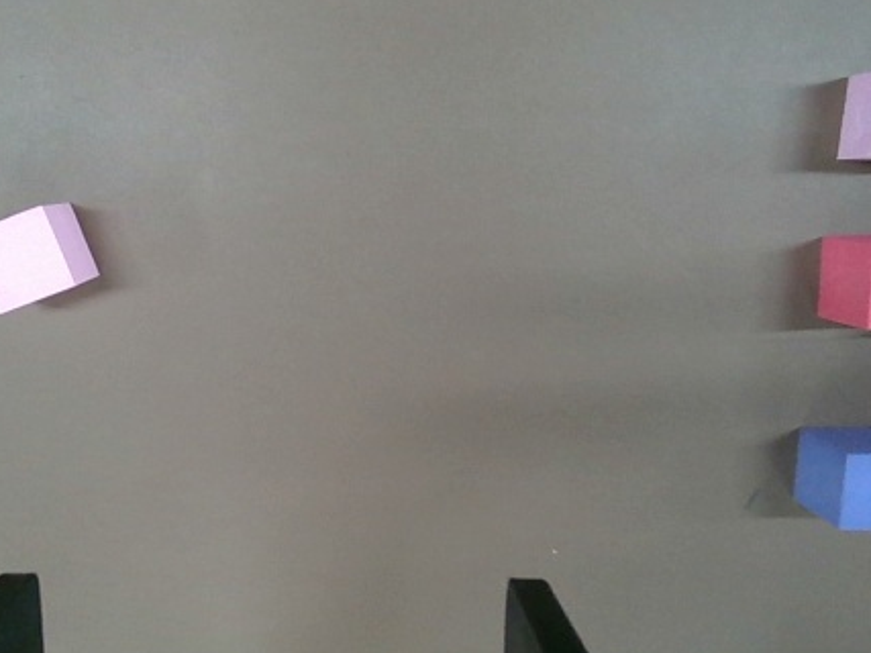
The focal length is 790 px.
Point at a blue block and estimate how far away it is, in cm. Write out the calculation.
Location: (861, 478)
Edge pixels: (862, 427), (862, 529)
Span in the image = 529 - 427 = 102 px
Real span ≈ 7.7 cm
Distance = focal length · real span / span in the image = 790 · 7.7 / 102 = 59.6 cm
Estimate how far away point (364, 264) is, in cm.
60.2
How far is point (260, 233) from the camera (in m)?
0.600
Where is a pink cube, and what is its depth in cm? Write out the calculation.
Location: (33, 254)
Edge pixels: (15, 216), (48, 297)
Span in the image = √((48 - 15)² + (297 - 216)²) = 87 px
Real span ≈ 6.0 cm
Distance = focal length · real span / span in the image = 790 · 6.0 / 87 = 54.5 cm
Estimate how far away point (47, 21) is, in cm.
57.8
